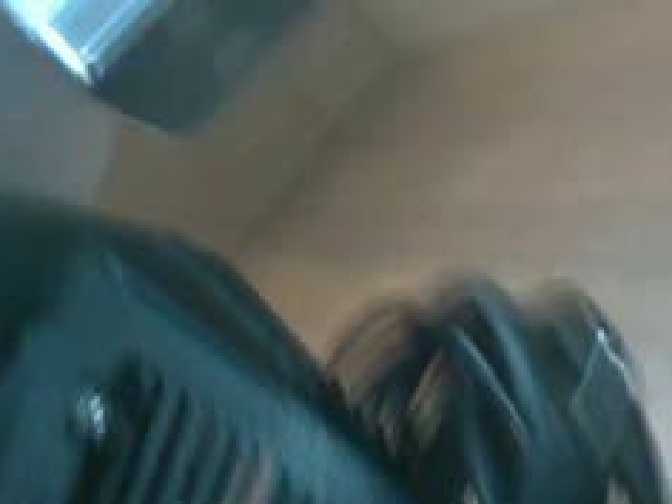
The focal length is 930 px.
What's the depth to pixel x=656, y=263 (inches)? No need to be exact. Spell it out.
eighteen inches

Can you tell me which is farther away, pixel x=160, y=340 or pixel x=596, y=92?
pixel x=596, y=92

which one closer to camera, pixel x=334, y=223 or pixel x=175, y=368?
pixel x=175, y=368

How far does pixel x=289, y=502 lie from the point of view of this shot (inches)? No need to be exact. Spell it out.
six inches

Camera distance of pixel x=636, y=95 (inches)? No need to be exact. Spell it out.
twenty-three inches

